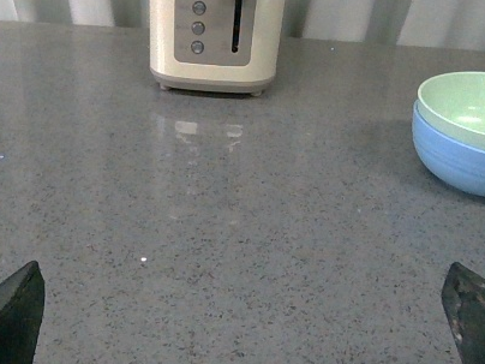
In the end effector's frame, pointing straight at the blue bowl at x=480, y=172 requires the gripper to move down.
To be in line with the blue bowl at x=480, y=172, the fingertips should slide 216 mm to the right.
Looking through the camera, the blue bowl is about 373 mm away.
